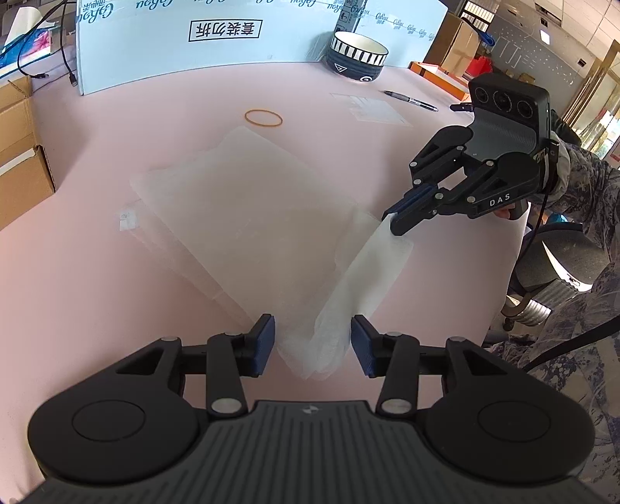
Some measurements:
Find the depth of the spot at (144, 276). Use millimetres.
167
I want to know how far the spot at (348, 261) is from the camera. Use millimetres.
223
Which of the two, the spot at (337, 129) or the spot at (95, 209), is further from the camera?
spot at (337, 129)
